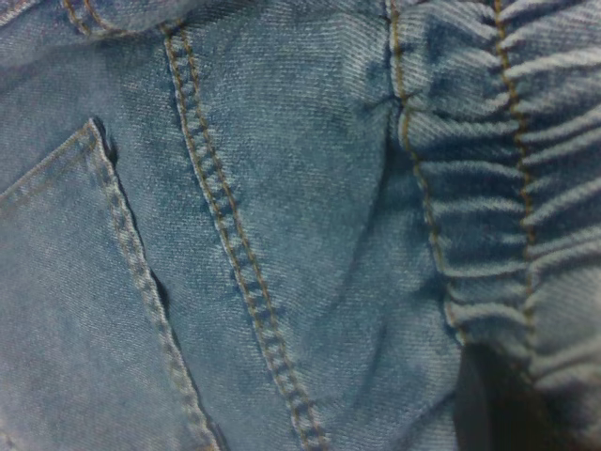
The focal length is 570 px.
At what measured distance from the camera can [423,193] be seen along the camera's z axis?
0.416 ft

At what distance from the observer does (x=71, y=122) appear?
7.36 inches

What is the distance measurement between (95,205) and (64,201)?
0.054 ft

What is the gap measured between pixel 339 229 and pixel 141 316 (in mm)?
85

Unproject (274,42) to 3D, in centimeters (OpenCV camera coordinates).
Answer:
(-0.5, -4.5, 13.8)

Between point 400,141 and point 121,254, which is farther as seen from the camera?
point 121,254

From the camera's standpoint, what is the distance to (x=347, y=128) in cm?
12.9

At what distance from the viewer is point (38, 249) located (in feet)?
0.703

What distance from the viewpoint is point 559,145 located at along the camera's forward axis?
0.111m

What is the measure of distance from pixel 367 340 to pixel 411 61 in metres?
0.067

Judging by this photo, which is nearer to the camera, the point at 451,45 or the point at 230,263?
the point at 451,45

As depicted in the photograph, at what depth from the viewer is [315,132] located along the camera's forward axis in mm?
134

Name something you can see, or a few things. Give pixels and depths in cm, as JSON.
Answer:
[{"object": "waistband", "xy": [526, 188], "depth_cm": 11.5}]

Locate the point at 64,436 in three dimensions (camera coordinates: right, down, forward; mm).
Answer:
(-90, 81, 226)

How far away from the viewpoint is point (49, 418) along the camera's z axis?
0.753ft

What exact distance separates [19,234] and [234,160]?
113mm

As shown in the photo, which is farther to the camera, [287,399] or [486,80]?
[287,399]

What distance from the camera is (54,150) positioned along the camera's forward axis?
19.7 centimetres
